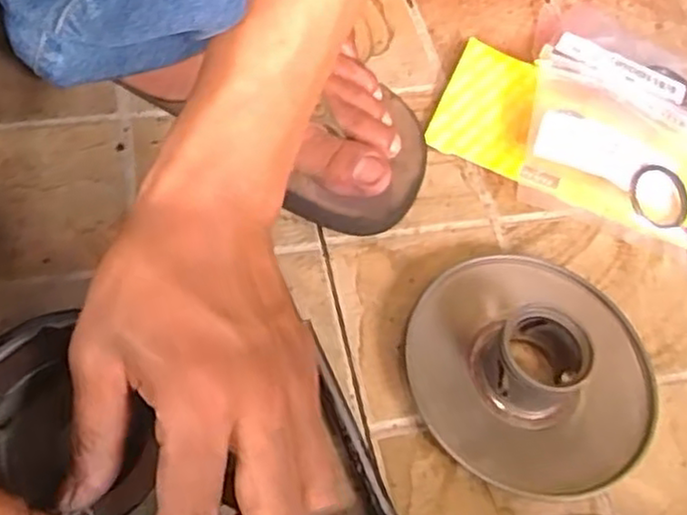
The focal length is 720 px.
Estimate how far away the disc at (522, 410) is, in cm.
34.1
